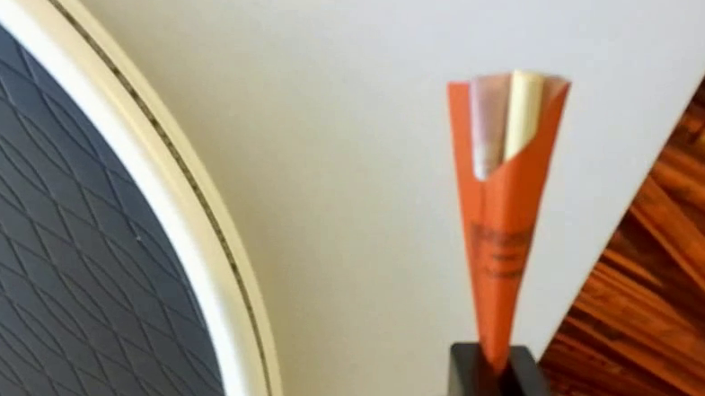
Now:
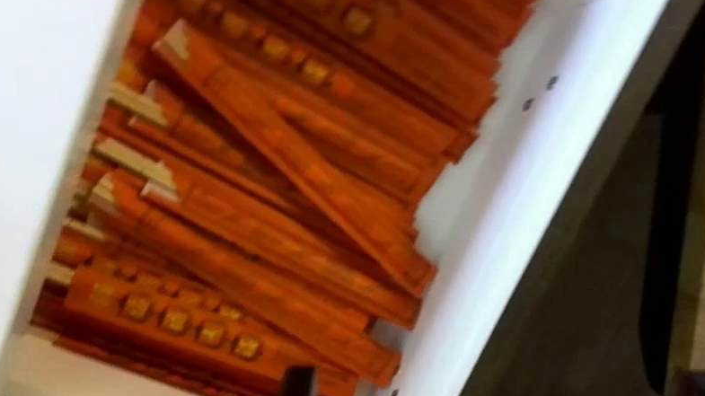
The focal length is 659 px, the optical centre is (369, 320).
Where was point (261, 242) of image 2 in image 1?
[629, 322]
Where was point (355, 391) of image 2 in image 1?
out of view
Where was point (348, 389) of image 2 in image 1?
out of view
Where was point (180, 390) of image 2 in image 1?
out of view
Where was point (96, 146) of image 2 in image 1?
hidden
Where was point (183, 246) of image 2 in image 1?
hidden
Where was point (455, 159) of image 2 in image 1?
out of view
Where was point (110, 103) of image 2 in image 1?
hidden
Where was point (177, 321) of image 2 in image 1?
out of view
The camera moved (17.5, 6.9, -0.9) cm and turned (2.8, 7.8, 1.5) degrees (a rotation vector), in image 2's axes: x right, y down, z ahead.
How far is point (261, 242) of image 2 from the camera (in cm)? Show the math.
In image 1: (629, 322)
Lens distortion: small
Corrected for the turn = (629, 322) rotated by (-2.8, -7.8, -1.5) degrees = (531, 348)
Parallax in x = 531 - 261 = 270 px
Pixels from centre = 531 - 369 = 162 px
Depth = (focal length * move right - pixels from centre * move ahead) / parallax = (659 * 17.5 - 162 * (-0.9)) / 270 = (11532.5 - (-145.8)) / 270 = 11678.3 / 270 = 43.3 cm
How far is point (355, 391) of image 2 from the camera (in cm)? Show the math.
In image 1: out of view, so can't triangulate
Depth by eye ≈ 46.9 cm
